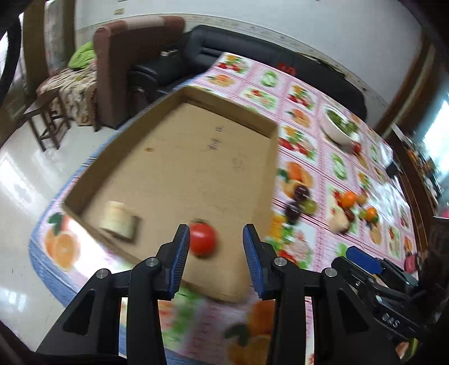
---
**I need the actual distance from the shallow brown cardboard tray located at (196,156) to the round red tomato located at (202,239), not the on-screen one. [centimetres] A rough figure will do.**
Close to 13 centimetres.

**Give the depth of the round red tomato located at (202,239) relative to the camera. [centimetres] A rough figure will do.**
It's about 16 centimetres away.

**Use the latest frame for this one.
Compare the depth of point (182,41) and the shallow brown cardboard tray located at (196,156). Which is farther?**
My answer is point (182,41).

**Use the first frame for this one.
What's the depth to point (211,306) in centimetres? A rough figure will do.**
I'd estimate 15 centimetres.

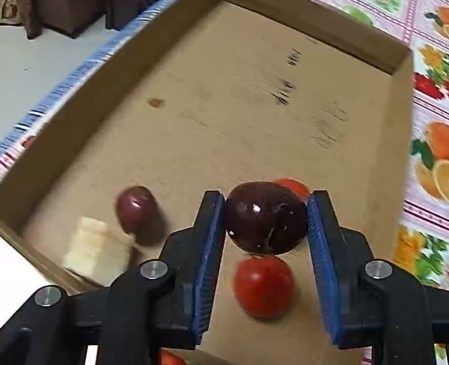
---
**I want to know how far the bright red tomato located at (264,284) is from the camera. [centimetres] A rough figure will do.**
Roughly 18 centimetres from the viewpoint.

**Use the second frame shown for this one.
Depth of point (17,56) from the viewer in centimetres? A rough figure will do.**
I'd estimate 132 centimetres.

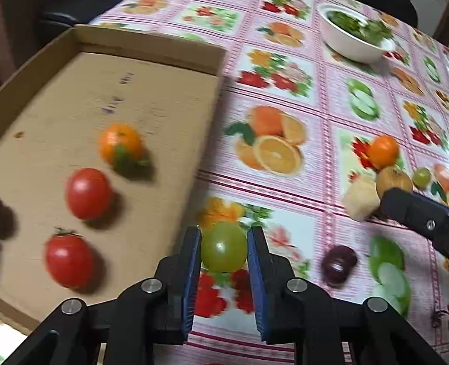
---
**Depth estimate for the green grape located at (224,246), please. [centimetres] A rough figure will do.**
Around 12 centimetres.

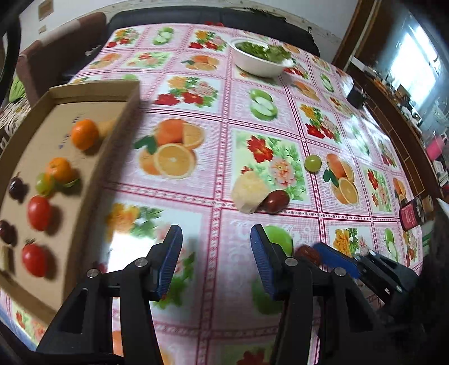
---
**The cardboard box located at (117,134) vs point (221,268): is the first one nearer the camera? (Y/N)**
N.

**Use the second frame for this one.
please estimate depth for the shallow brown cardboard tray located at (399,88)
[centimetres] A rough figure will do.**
The camera is 28 centimetres from the shallow brown cardboard tray located at (399,88).

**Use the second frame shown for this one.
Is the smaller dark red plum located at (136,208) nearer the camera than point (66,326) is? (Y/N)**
N.

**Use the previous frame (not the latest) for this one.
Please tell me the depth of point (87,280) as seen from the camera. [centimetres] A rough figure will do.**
Estimated at 14 centimetres.

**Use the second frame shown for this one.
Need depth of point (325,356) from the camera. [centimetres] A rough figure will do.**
That's 18 centimetres.

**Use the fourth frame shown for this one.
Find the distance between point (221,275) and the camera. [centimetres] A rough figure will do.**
It's about 13 centimetres away.

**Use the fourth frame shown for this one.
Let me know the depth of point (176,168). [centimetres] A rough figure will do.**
Depth: 18 centimetres.

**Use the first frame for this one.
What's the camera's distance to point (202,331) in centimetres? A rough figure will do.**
13 centimetres from the camera.

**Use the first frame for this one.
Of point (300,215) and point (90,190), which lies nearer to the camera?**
Going with point (90,190).

